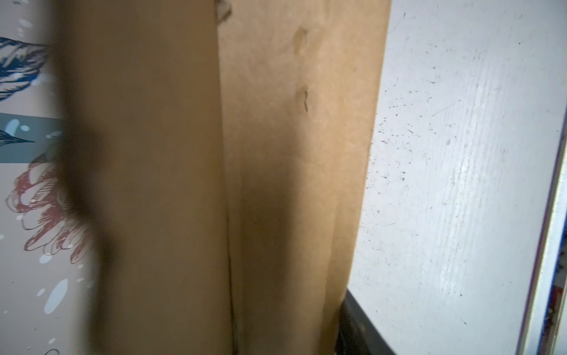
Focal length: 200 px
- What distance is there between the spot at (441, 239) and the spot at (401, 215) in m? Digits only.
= 0.042
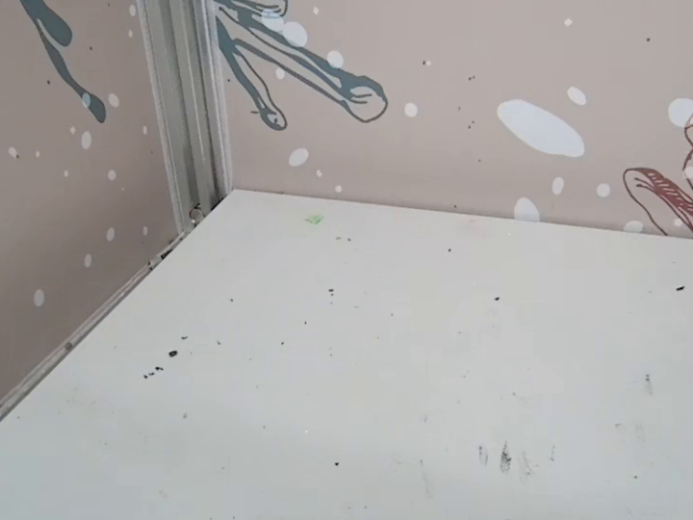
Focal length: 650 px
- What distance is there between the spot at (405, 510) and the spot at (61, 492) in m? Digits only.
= 0.147
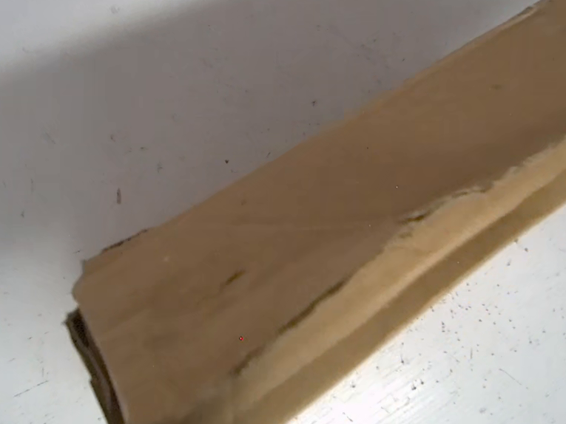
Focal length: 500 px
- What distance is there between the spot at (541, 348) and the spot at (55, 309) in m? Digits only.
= 0.322
